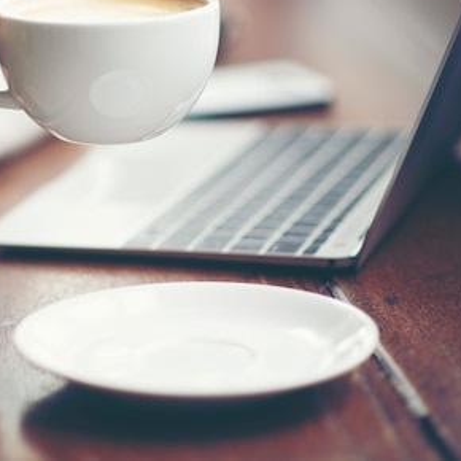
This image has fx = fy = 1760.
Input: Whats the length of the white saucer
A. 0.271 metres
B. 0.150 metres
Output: B
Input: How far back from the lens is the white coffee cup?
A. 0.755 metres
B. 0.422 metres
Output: A
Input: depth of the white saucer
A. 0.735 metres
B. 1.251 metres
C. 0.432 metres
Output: A
